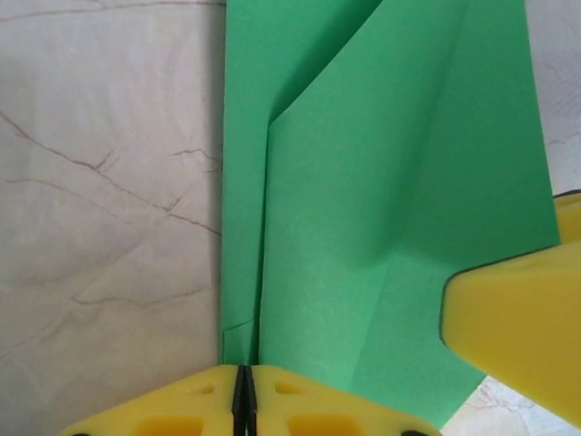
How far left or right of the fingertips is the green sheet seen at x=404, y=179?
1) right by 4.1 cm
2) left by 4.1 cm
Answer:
1) right by 4.1 cm
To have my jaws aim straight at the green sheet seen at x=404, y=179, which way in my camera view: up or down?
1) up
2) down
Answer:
1) up
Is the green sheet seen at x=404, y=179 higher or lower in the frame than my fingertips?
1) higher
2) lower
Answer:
1) higher
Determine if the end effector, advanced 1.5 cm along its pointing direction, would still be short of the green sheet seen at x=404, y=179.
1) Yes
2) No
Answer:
1) Yes
